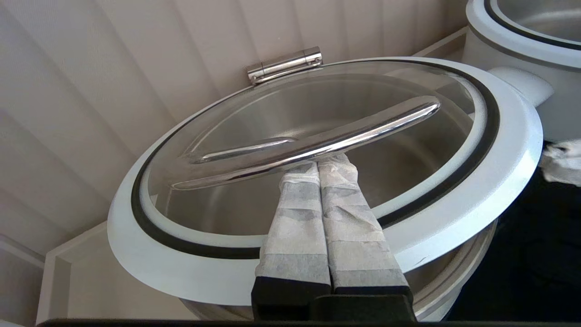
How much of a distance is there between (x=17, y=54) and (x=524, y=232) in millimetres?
606

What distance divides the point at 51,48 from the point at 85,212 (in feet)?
0.783

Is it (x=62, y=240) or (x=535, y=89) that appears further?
(x=62, y=240)

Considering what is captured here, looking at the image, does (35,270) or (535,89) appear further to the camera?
(35,270)

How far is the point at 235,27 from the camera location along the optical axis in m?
0.421

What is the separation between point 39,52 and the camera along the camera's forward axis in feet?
1.118

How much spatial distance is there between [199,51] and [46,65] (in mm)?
180

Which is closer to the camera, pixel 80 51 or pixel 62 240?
pixel 80 51

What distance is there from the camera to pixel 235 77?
0.460 meters

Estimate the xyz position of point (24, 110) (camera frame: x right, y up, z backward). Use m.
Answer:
(-0.326, 0.070, -0.361)

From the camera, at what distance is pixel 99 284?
1.331ft

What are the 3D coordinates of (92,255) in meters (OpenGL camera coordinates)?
(-0.296, -0.131, -0.441)

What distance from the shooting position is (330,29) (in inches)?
18.76

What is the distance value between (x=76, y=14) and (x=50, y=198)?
25.5 centimetres

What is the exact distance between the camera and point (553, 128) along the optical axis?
14.24 inches

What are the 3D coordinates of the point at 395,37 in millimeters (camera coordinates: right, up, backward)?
(187, 233, -527)

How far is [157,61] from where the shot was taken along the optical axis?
40.3 cm

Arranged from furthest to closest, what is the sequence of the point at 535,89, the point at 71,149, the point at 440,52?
the point at 440,52 > the point at 71,149 > the point at 535,89

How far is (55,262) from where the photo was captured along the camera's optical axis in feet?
1.383

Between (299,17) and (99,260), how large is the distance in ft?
1.536

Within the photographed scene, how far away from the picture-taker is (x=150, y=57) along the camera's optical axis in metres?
0.397

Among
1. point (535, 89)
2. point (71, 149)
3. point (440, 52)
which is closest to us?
point (535, 89)

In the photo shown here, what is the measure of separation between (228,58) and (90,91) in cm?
18.9
